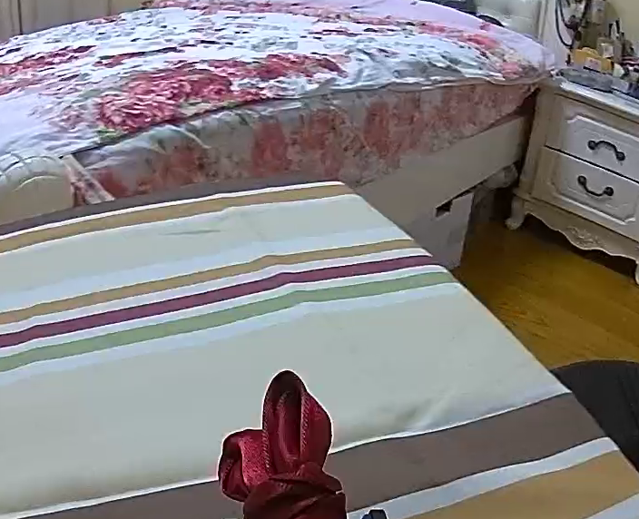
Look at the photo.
**Need depth of pixel <209, 124> from the camera. (Unit: metres) Just the number.**
0.679

**Does pixel <469, 243> appear closer to the camera than pixel <86, 17> in this picture?**
Yep

**Which one is closer to the lens, pixel <385, 355> or pixel <328, 18>, in this image?**
pixel <385, 355>

**please estimate depth for pixel <157, 276>
(Unit: metres) Just the number.**
0.301

**distance camera pixel <81, 456>
(Unit: metres) Just the number.**
0.187

